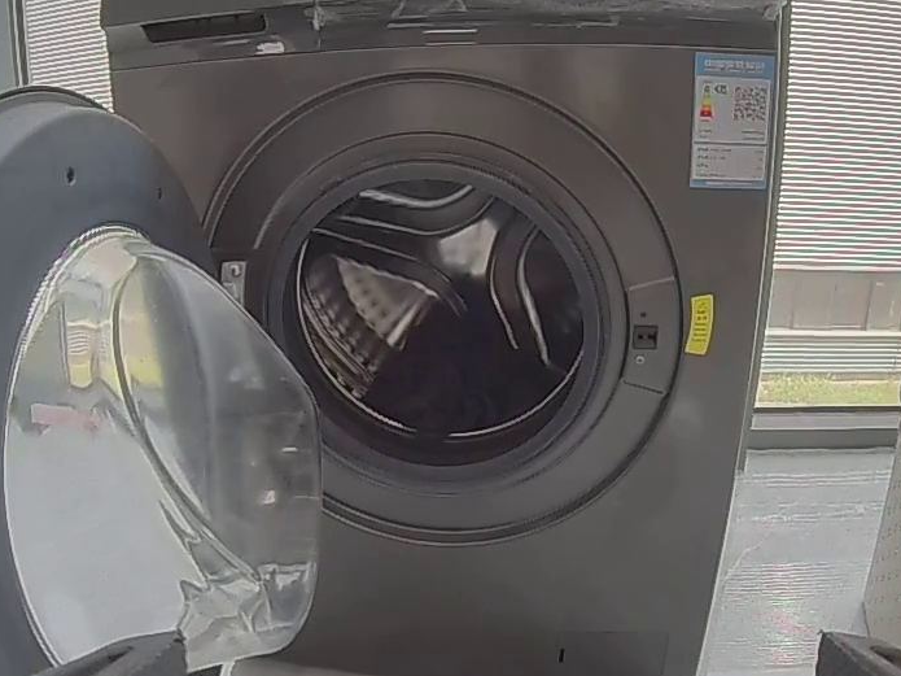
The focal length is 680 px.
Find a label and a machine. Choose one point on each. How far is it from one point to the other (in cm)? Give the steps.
Label: pixel (729, 83), depth ≈ 50.9 cm
Machine: pixel (469, 145), depth ≈ 55.2 cm
Gap in the image plane ≈ 21.2 cm
Depth gap = 55.2 − 50.9 = 4.3 cm
Straight-line distance = √(gap in the image plane² + depth gap²) = √(21.2² + 4.3²) = 21.6 cm
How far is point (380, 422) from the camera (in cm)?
66.6
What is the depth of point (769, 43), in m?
0.497
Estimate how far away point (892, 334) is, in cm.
122.9
